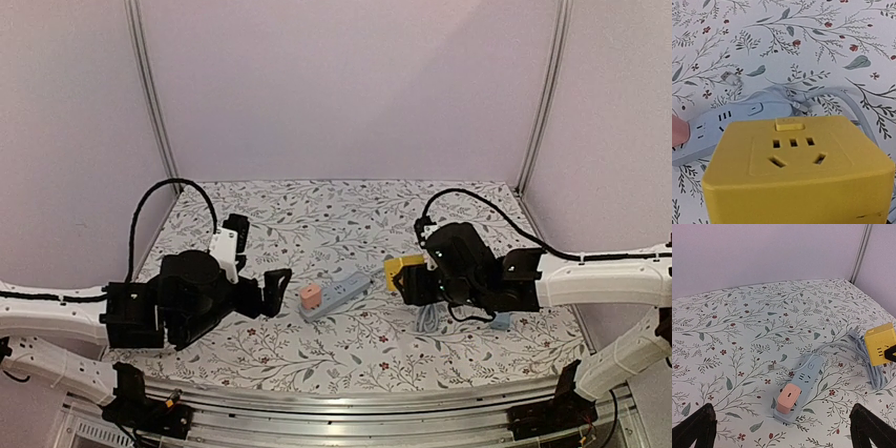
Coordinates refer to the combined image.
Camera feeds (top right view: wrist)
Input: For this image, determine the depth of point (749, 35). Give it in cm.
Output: 33.7 cm.
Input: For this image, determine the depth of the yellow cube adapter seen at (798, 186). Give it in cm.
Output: 6.0 cm.
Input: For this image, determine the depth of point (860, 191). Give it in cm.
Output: 6.2 cm.
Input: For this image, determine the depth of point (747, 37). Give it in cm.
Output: 33.7 cm.
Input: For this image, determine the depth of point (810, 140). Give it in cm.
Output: 8.8 cm.
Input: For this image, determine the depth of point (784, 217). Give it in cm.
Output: 6.2 cm.
